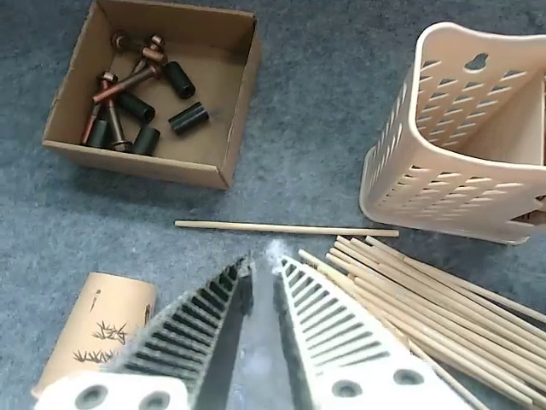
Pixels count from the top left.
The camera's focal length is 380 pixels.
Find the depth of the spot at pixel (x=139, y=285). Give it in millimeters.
It's about 290 millimetres away.
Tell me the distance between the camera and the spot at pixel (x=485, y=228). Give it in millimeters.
I'd estimate 294 millimetres.
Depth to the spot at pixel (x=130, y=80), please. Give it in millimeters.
I'd estimate 367 millimetres.
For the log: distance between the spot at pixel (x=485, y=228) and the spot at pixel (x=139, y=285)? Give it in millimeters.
It comes to 265 millimetres.
